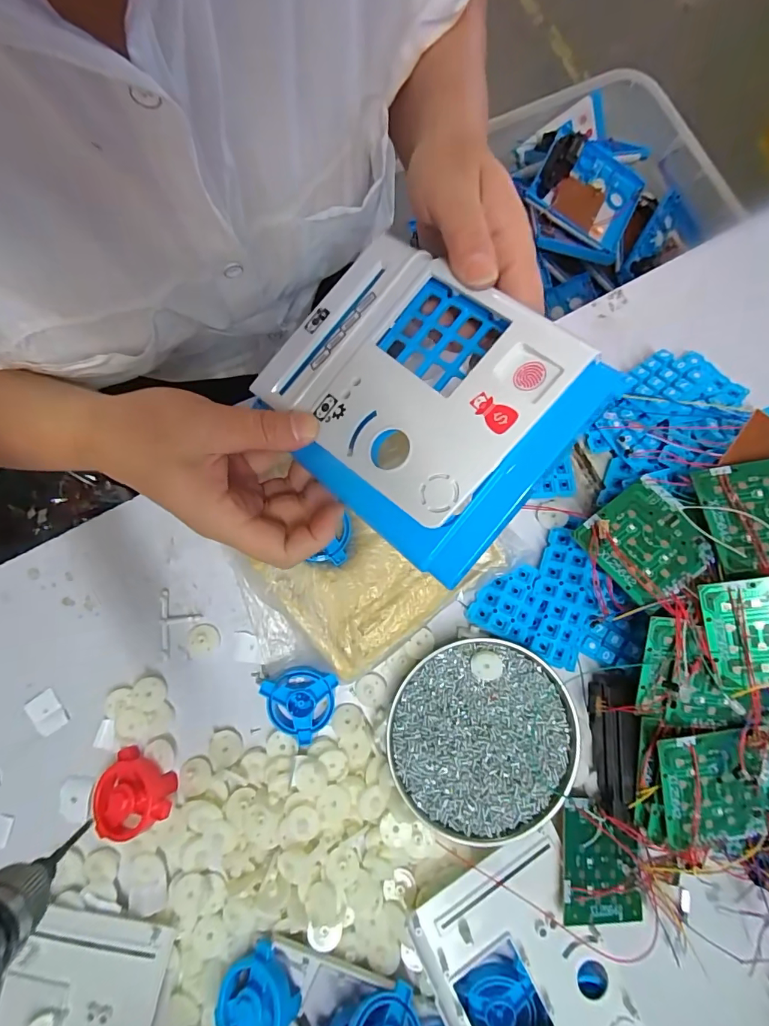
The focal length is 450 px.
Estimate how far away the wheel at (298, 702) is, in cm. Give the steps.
Endpoints: (299, 666), (300, 746)
Real span ≈ 5.9 cm
Span in pixels = √((300 − 299)² + (746 − 666)²) = 80 px
Distance from the camera = focal length × real span ÷ span in pixels = 450 × 5.9 ÷ 80 = 33.2 cm
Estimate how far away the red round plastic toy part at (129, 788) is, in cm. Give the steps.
Endpoints: (154, 760), (101, 839)
Real span ≈ 6.5 cm
Span in pixels = √((154 − 101)² + (839 − 760)²) = 95 px
Distance from the camera = focal length × real span ÷ span in pixels = 450 × 6.5 ÷ 95 = 30.8 cm
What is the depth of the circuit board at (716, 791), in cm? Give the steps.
Endpoints: (713, 732), (713, 845)
Real span ≈ 7.4 cm
Span in pixels = 845 − 732 = 113 px
Distance from the camera = focal length × real span ÷ span in pixels = 450 × 7.4 ÷ 113 = 29.5 cm
